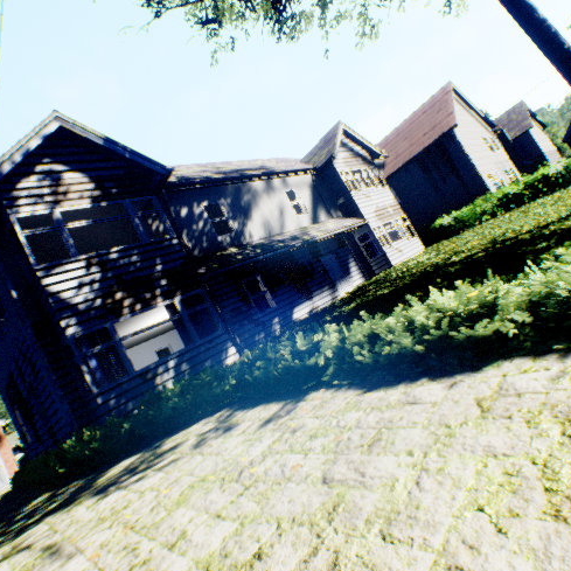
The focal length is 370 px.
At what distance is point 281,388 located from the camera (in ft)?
19.2

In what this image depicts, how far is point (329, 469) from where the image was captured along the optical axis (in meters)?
2.94

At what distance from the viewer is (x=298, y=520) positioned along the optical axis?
2497mm

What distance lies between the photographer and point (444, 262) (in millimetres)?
10592

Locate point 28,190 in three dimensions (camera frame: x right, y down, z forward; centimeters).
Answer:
(-693, -255, 1001)

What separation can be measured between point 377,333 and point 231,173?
14656 mm

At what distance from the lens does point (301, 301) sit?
634 inches

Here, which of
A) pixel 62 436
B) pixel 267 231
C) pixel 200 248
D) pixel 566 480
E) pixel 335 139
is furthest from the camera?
pixel 335 139

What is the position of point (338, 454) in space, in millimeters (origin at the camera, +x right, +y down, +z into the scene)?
(435, 1404, 3122)

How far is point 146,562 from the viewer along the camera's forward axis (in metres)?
2.84

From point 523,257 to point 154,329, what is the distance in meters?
17.0

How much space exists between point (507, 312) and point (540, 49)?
35.3ft

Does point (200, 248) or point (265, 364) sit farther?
point (200, 248)

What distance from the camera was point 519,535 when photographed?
1.67 meters

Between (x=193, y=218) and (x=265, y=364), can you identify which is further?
(x=193, y=218)

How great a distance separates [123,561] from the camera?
302cm

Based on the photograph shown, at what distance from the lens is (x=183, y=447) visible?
5.37 metres

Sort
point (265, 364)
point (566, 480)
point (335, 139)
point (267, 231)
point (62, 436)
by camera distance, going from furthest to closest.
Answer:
1. point (335, 139)
2. point (267, 231)
3. point (62, 436)
4. point (265, 364)
5. point (566, 480)

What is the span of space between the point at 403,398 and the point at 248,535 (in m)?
1.84

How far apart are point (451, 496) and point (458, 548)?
36 centimetres

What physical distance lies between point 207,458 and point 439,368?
9.42ft

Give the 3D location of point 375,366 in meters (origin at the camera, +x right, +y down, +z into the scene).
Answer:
(1.10, 0.99, 4.61)

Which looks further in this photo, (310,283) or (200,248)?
(310,283)
